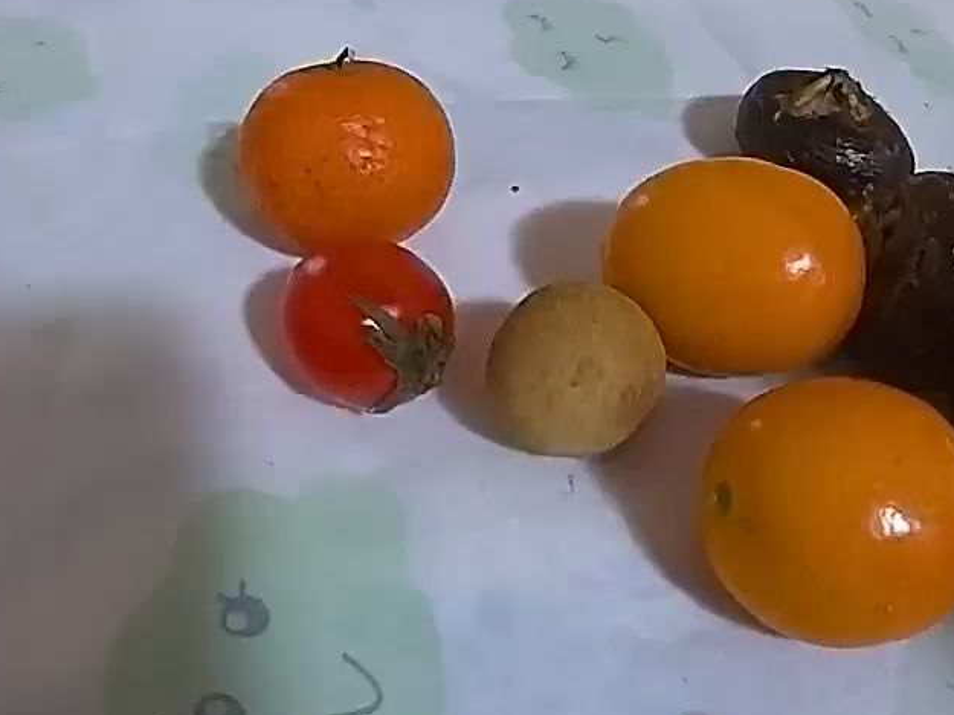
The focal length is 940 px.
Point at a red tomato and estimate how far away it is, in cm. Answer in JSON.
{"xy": [368, 320], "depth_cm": 13.4}
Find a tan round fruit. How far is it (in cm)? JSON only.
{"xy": [580, 362], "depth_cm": 13.0}
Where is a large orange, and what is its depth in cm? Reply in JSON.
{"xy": [843, 500], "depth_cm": 10.6}
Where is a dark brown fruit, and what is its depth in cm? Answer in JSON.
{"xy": [936, 286], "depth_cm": 12.9}
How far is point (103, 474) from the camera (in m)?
0.14
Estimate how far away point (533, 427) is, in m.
0.14
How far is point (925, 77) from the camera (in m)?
0.23
